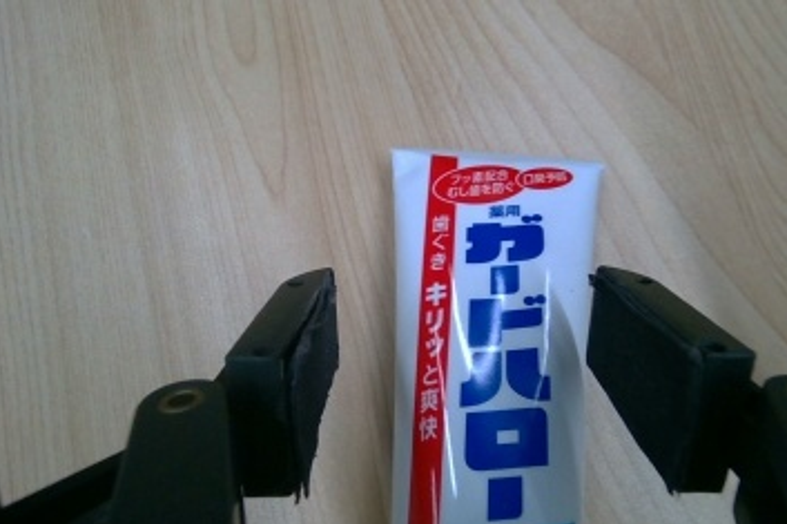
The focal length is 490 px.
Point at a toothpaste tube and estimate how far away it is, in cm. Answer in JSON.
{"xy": [493, 212], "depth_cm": 12.7}
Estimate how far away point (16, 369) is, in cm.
13.2
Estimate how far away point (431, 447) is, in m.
0.102
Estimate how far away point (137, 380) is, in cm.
13.2
